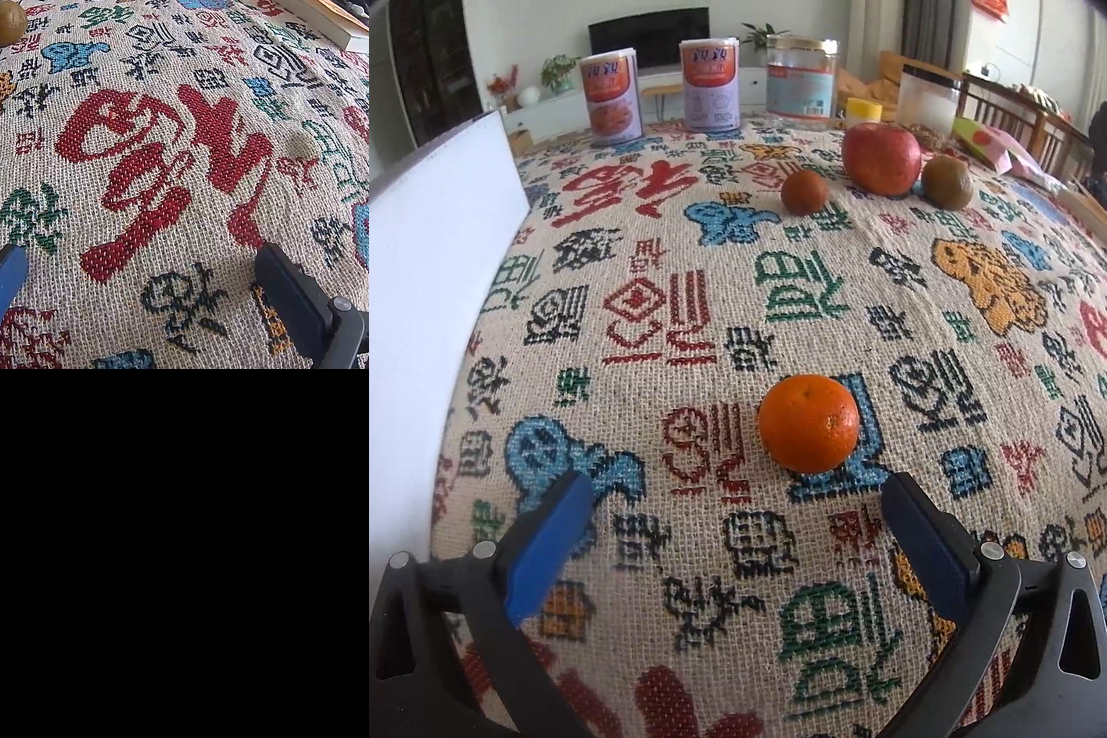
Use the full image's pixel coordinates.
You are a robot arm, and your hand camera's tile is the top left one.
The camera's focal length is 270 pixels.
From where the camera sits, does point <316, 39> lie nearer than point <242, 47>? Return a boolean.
False

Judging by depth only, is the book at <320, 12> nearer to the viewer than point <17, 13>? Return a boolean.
False

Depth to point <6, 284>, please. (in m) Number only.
0.078

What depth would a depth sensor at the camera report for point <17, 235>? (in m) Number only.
0.105

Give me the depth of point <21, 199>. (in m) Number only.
0.116

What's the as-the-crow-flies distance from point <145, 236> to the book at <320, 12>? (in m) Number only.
0.355

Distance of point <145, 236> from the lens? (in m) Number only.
0.115

